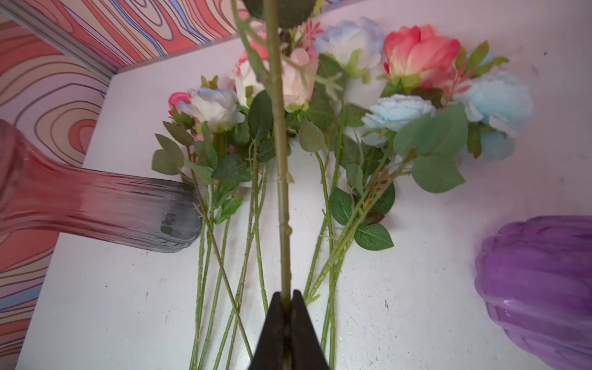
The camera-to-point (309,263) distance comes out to 260mm.
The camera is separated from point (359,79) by 297mm.
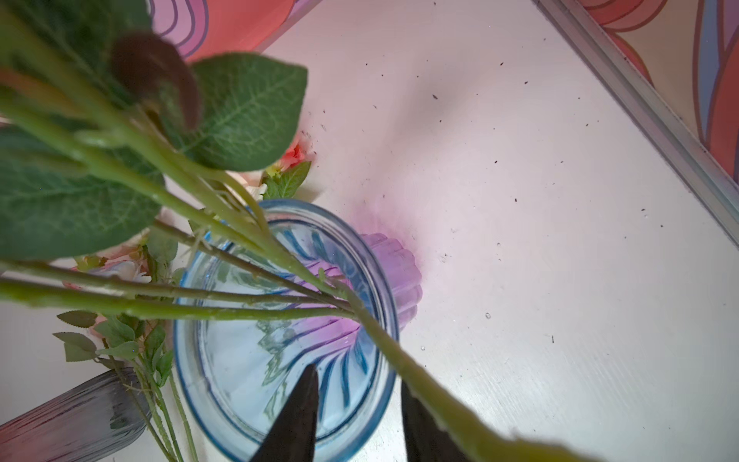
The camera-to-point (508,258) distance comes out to 274mm.
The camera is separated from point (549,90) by 277mm.
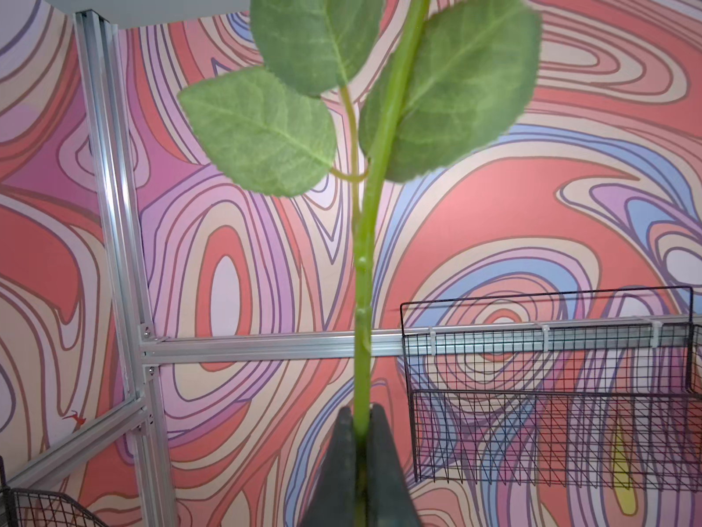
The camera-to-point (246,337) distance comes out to 476mm.
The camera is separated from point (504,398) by 459mm.
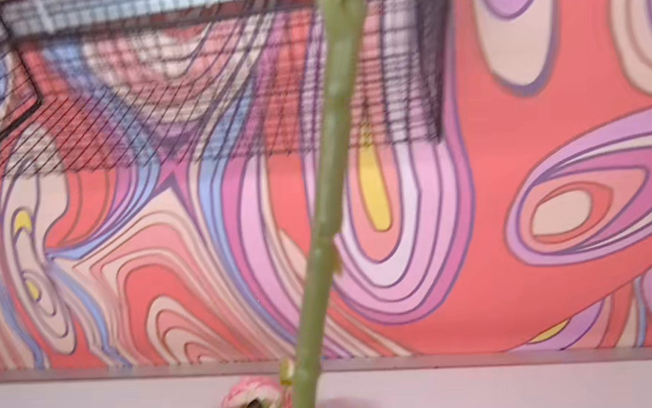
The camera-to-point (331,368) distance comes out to 658mm.
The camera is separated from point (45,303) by 664mm.
